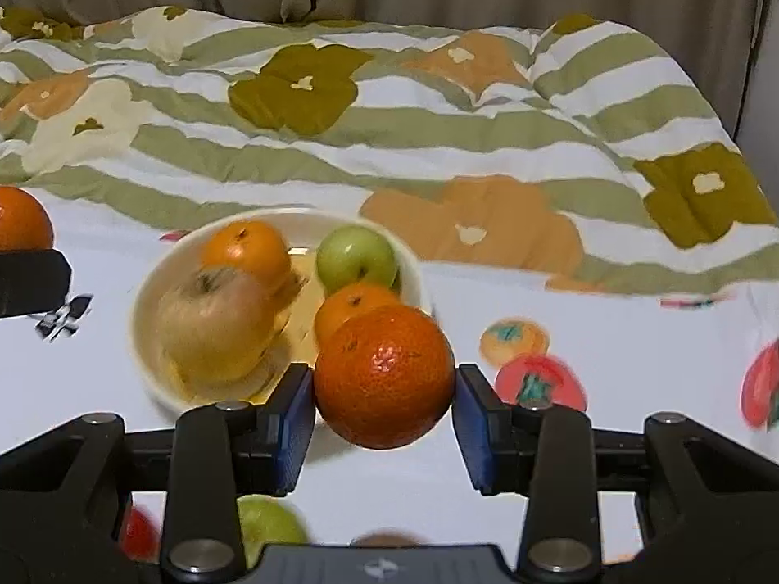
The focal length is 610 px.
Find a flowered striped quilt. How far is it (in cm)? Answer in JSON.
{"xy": [563, 152], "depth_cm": 84.1}
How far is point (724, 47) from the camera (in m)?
1.203
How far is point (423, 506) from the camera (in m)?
0.307
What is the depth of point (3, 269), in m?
0.133
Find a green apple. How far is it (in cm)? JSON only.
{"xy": [353, 252], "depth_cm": 39.6}
